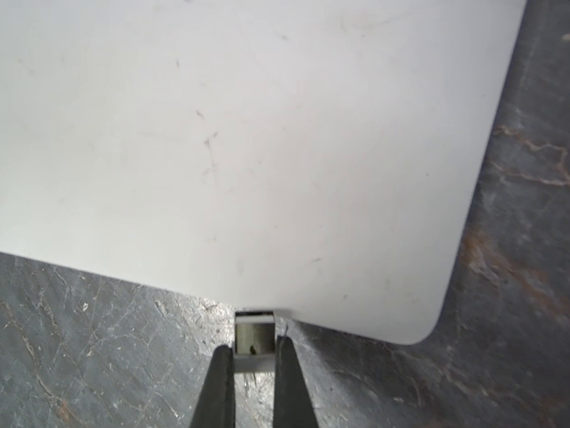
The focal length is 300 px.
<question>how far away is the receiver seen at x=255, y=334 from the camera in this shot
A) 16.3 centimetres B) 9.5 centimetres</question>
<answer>B</answer>
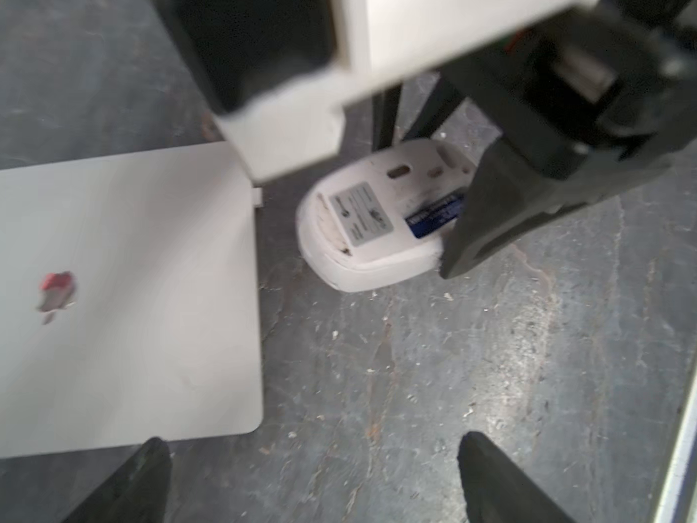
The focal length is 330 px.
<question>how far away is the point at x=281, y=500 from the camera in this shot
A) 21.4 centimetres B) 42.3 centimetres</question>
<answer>A</answer>
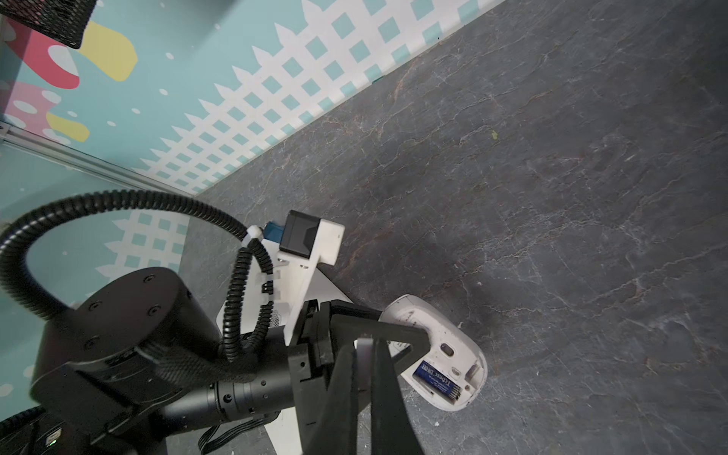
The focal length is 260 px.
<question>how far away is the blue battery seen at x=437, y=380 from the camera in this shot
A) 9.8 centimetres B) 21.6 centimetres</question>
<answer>B</answer>
